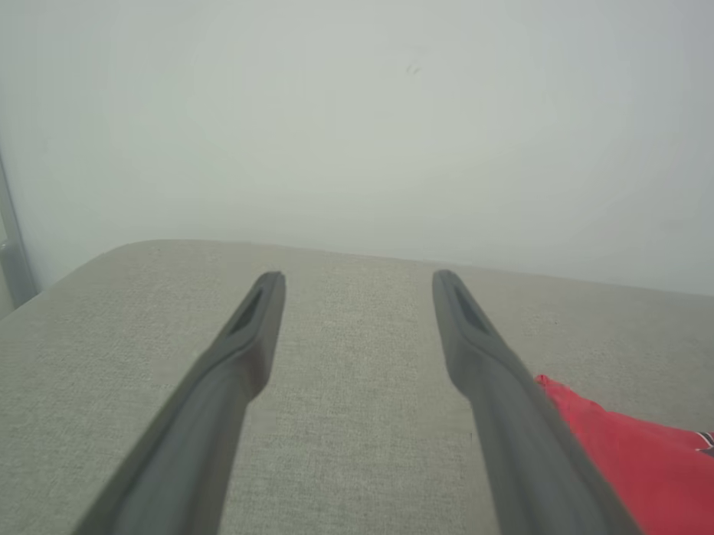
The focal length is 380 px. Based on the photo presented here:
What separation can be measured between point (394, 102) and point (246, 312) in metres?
0.581

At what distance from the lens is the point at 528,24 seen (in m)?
0.536

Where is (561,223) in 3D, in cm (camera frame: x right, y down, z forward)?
(37.6, -8.0, 67.1)

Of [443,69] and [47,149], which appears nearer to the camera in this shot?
[443,69]

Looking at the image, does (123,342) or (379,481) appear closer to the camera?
(379,481)

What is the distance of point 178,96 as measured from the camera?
0.608 metres

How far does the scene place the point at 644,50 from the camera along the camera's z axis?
0.542 m

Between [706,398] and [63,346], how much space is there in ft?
1.838

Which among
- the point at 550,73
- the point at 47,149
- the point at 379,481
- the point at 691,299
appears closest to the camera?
the point at 379,481

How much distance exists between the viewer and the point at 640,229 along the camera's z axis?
0.672 metres

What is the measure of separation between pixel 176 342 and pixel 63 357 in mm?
85

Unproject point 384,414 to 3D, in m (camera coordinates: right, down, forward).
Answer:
(0.020, 0.107, 0.278)

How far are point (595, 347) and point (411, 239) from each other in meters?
0.379

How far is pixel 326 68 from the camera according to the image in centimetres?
57.7

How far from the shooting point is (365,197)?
66.4cm

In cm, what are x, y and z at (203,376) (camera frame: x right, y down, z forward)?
(-2.9, 2.1, 7.3)

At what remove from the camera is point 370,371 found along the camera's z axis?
31.5 centimetres

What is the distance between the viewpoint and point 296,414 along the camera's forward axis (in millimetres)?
271

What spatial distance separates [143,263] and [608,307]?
22.42 inches

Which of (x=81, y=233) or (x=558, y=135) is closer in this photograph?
(x=558, y=135)

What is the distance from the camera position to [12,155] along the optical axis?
66.9 cm

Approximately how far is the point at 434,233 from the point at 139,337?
19.72 inches

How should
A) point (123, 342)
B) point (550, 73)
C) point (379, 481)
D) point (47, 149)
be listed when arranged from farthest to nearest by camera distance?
point (47, 149)
point (550, 73)
point (123, 342)
point (379, 481)
